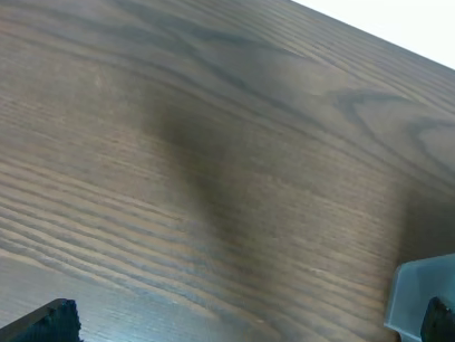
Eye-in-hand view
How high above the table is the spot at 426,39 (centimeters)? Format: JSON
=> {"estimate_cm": 2.2}
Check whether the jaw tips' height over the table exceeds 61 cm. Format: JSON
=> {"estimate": false}
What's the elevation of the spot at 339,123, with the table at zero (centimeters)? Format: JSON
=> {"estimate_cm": 0.0}
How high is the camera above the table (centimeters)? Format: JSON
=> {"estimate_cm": 34.3}
